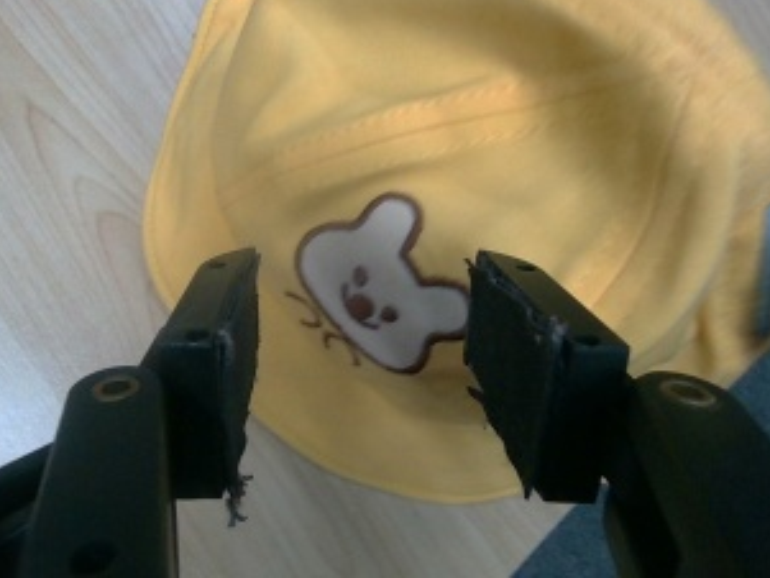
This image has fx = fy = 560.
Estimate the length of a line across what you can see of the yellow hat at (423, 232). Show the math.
Real span ~ 17.1 cm
Opposite edges: (144, 232), (758, 232)
Apparent span = 758 - 144 = 614 px
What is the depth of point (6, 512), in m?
0.062
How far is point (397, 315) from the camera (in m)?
0.137
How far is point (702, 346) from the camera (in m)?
0.136
